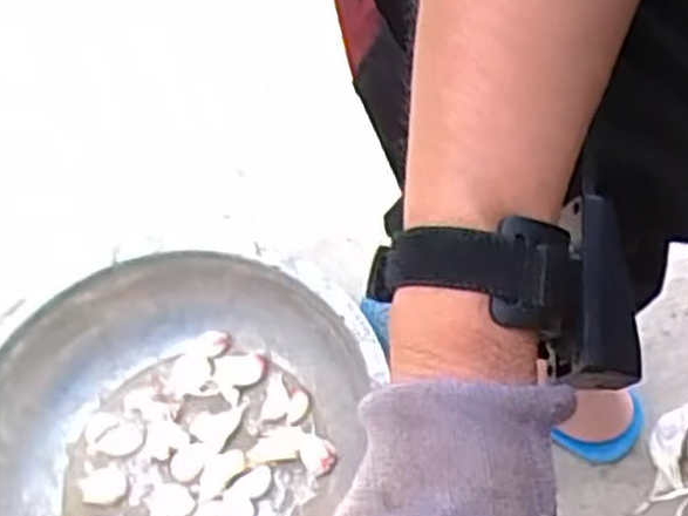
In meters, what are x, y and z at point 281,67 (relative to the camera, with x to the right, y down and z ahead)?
(-0.057, -0.179, 0.888)

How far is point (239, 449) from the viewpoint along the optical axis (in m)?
0.797

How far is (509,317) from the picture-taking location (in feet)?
0.933

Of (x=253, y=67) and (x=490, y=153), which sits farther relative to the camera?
(x=253, y=67)

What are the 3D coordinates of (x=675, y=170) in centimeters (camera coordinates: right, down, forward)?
(15.6, -4.1, 41.9)

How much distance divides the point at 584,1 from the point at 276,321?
1.847 feet

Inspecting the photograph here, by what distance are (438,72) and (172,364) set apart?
0.611m

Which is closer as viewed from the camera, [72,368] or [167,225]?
[72,368]

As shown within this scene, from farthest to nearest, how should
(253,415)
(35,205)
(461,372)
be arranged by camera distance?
(35,205)
(253,415)
(461,372)

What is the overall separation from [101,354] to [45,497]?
125mm

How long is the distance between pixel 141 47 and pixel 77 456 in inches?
13.91

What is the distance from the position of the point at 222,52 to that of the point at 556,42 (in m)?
0.587

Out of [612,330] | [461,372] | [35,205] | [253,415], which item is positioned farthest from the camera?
[35,205]

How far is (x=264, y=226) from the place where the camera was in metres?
1.051

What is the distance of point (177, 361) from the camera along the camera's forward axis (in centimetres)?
85.8

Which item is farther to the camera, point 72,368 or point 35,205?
point 35,205

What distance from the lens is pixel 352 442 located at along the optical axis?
0.790 m

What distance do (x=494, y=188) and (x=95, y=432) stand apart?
63.0cm

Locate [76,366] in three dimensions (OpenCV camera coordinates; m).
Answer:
(-0.226, 0.093, 0.834)

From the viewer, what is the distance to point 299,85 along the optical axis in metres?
0.893

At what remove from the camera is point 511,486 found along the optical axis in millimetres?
271

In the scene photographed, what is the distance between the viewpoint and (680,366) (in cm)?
76.1

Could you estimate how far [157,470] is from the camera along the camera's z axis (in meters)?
0.806
